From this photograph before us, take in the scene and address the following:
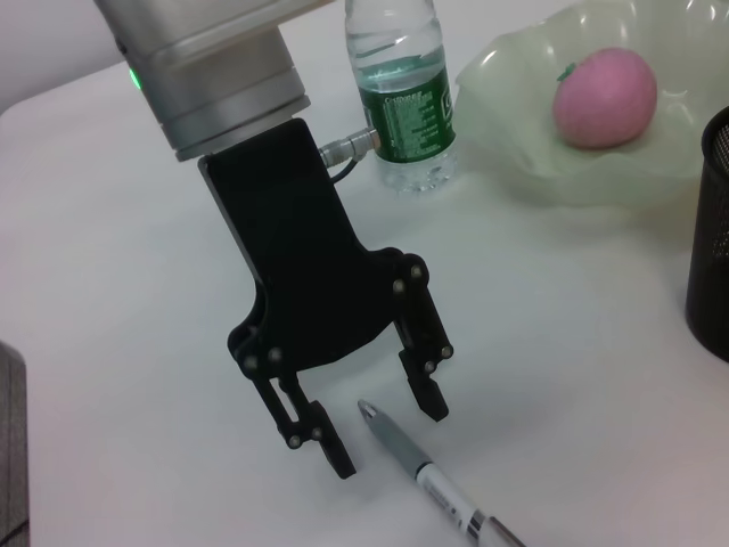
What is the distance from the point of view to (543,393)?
34.1cm

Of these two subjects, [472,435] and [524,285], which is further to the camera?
[524,285]

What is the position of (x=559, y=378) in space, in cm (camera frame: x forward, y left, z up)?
(34.5, -9.4, -5.2)

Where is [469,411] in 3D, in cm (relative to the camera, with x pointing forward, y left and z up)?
(34.2, -4.8, -6.8)

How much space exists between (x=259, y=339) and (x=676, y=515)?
7.24 inches

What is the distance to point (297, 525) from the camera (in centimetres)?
31.8

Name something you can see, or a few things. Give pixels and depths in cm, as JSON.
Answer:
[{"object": "pen", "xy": [422, 472], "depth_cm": 31.1}, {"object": "green fruit plate", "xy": [512, 127], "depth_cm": 49.7}, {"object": "peach", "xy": [604, 98], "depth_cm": 43.8}]

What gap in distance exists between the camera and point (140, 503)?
0.35 metres

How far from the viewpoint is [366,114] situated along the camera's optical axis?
18.13 inches

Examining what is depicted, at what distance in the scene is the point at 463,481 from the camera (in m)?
0.32

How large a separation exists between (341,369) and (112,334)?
0.16 metres

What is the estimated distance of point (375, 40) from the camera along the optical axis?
16.31 inches

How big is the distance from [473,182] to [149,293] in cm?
23.4

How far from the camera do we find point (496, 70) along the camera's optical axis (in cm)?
49.9

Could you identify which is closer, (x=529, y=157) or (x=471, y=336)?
(x=471, y=336)

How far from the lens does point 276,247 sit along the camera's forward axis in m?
0.25

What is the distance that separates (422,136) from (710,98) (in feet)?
0.65

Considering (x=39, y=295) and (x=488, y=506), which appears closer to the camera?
(x=488, y=506)
